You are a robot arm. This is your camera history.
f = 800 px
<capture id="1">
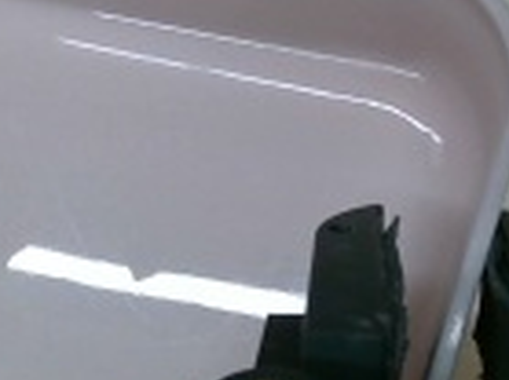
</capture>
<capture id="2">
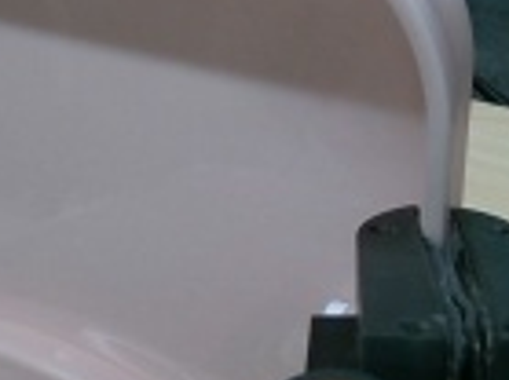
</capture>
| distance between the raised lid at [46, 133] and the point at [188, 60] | 0.05 metres |
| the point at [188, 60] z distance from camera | 0.16 metres |
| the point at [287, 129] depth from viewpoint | 0.16 metres |
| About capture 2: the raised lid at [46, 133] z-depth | 0.19 metres |
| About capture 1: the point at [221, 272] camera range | 0.17 metres |
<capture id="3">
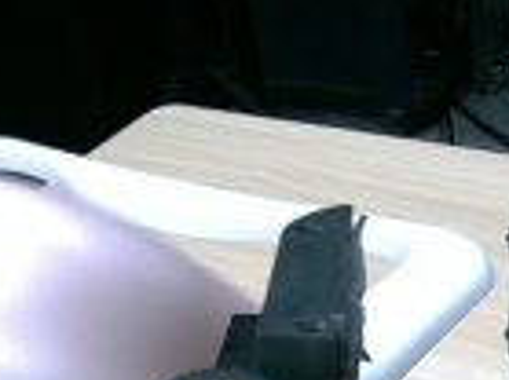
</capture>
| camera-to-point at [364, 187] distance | 0.58 metres |
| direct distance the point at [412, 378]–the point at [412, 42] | 1.37 metres |
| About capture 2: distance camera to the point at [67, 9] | 0.17 metres |
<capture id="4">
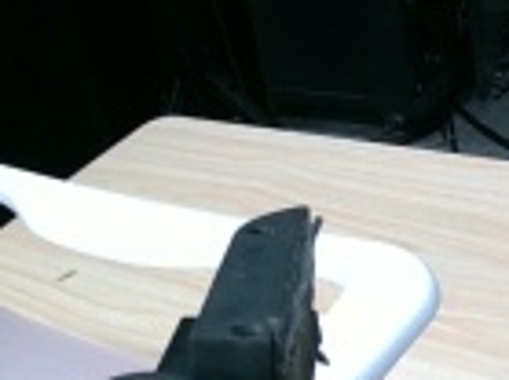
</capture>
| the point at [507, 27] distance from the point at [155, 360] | 1.79 metres |
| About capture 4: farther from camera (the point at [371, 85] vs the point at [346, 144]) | the point at [371, 85] |
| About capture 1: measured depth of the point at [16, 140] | 0.19 metres |
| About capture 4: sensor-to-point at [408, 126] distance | 1.82 metres |
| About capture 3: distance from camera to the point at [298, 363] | 0.07 metres |
